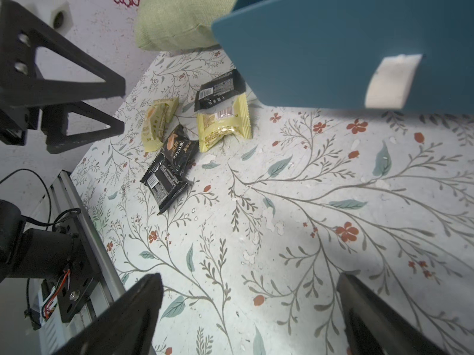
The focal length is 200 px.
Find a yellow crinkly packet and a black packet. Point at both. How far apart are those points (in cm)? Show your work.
Yellow crinkly packet: at (226, 122), depth ≈ 24.8 cm
Black packet: at (226, 86), depth ≈ 30.6 cm
Difference across the image ≈ 6.6 cm
Depth difference = 30.6 − 24.8 = 5.8 cm
Total distance = √(difference across the image² + depth difference²) = √(6.6² + 5.8²) = 8.8 cm
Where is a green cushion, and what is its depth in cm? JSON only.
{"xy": [173, 24], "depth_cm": 34.8}
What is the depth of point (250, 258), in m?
0.190
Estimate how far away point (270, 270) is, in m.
0.177
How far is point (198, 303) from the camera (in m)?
0.197
